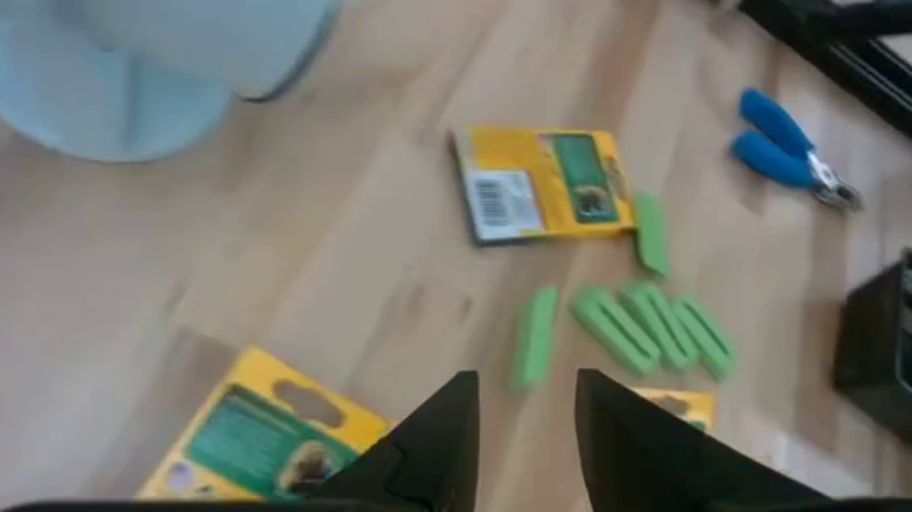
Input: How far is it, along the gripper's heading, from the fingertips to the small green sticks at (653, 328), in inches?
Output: Estimated 7.6 inches.
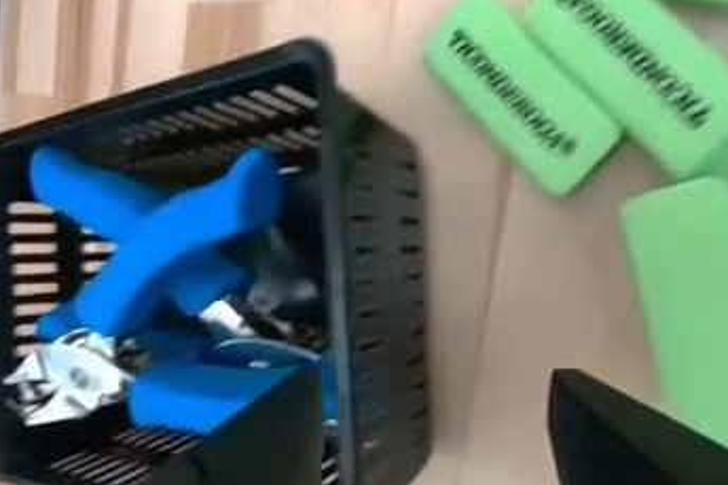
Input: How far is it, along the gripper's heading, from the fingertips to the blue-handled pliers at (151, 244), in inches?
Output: Estimated 2.3 inches.
